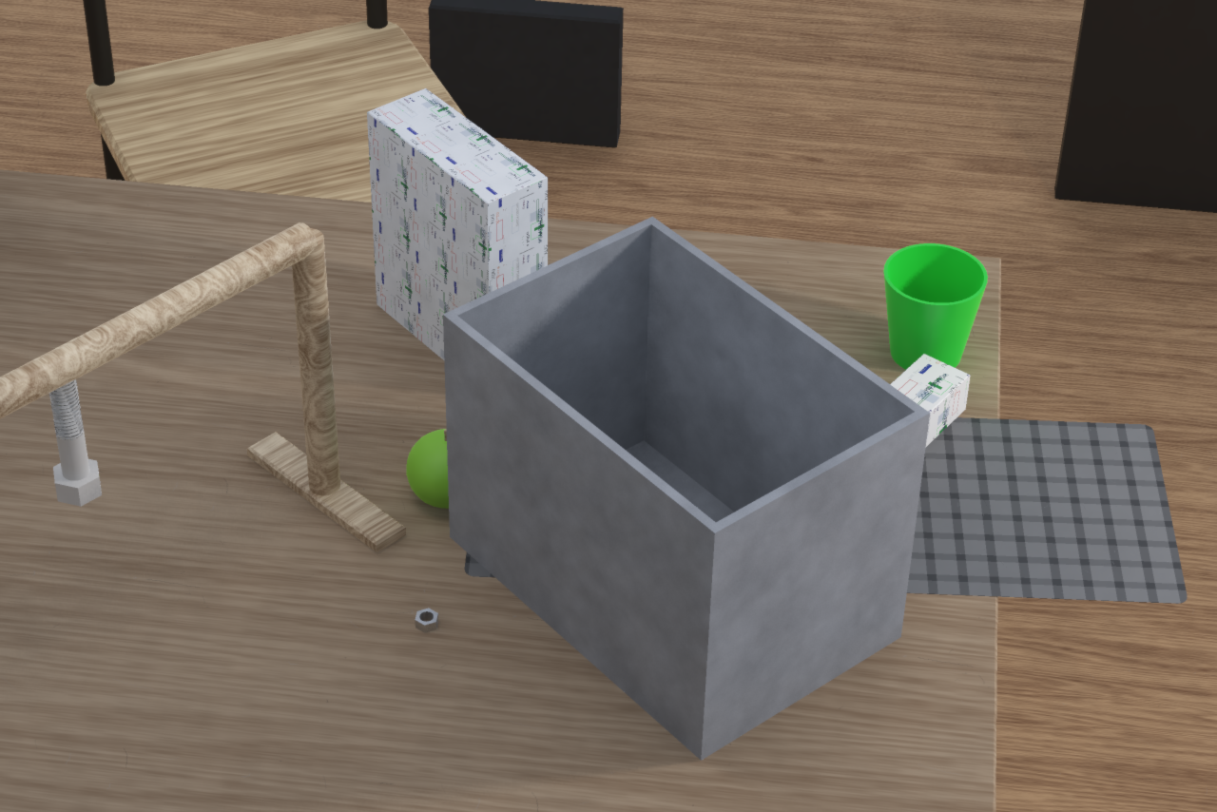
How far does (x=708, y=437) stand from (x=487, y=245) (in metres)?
0.234

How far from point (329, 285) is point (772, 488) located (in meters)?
0.498

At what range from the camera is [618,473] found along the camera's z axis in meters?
1.718

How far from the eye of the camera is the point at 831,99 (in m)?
4.138

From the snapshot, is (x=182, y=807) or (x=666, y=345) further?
(x=666, y=345)

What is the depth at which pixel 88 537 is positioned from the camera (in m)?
1.958

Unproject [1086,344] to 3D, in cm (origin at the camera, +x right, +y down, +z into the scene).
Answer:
(69.5, -8.9, 364.4)

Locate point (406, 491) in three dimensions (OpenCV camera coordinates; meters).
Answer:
(-0.162, 0.068, 2.007)

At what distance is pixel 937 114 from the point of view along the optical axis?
13.479 feet

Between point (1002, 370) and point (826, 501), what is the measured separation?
1.923m

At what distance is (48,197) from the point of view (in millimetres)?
2312

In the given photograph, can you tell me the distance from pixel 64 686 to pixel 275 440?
0.971 feet

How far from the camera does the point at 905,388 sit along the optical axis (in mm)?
2057

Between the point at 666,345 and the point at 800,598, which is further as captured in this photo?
the point at 666,345

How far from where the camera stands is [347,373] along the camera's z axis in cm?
212.1

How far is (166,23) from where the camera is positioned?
14.061ft
